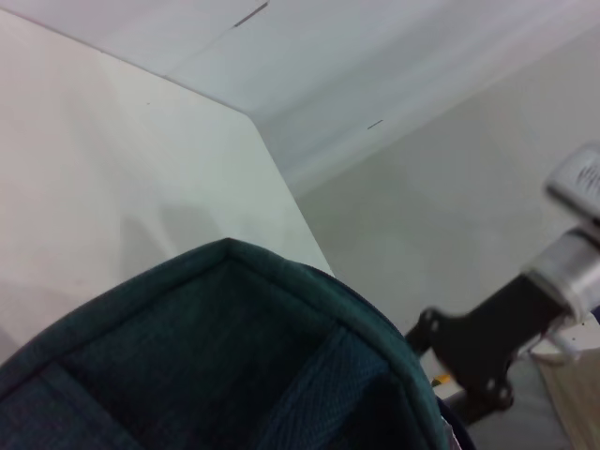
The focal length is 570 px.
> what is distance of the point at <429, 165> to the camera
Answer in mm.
1589
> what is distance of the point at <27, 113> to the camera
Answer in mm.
415
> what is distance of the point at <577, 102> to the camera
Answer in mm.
1490
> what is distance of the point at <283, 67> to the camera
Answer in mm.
781
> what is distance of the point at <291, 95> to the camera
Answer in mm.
889
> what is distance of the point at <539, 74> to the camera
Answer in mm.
1497
